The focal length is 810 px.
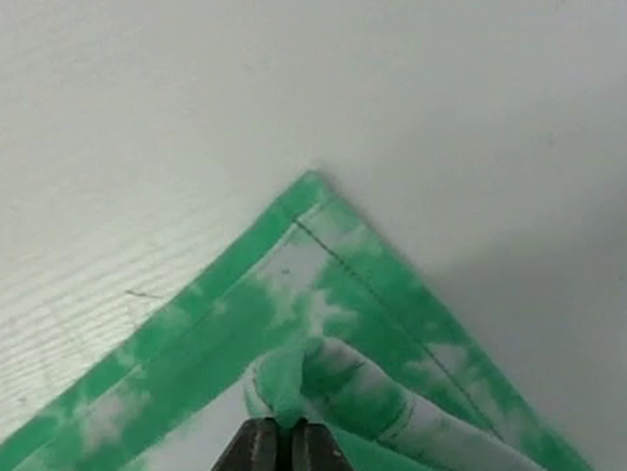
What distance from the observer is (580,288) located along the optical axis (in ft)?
0.832

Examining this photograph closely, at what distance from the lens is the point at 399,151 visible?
0.839 feet

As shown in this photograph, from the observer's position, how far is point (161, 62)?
0.846 feet

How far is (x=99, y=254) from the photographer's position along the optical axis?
0.843ft

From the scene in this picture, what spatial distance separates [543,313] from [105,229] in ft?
0.460

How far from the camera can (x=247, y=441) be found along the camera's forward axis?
0.410 feet

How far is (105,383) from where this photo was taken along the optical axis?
255 millimetres

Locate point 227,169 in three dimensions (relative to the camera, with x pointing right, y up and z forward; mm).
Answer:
(-27, 20, 257)

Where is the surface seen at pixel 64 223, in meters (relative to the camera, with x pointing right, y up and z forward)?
(-0.079, 0.004, 0.258)

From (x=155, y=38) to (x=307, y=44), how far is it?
4.7 cm

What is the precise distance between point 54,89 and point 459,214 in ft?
0.436

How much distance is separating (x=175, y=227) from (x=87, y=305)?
0.125ft

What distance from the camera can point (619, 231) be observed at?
254 mm

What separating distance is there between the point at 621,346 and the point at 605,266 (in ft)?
0.084

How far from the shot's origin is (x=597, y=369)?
25.3 centimetres

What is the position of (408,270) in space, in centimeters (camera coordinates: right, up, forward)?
(2.9, -1.1, 25.3)

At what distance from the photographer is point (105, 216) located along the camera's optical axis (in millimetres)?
257

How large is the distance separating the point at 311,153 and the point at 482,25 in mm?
64
